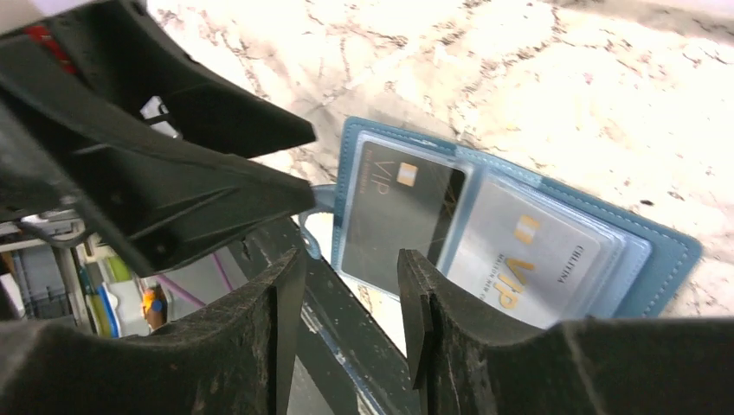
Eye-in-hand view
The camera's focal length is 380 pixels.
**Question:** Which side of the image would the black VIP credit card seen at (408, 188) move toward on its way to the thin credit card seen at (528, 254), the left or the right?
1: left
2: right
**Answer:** 2

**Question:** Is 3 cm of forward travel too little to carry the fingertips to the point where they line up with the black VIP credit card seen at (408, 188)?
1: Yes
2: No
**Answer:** 1

